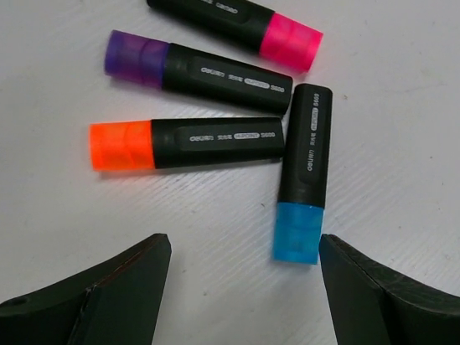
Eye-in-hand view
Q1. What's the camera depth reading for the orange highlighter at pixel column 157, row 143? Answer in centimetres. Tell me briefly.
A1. 17.3 centimeters.

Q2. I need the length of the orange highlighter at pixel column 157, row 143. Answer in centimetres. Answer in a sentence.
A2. My estimate is 10.3 centimeters.

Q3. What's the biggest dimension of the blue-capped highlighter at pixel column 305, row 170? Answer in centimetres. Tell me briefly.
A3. close to 10.2 centimeters

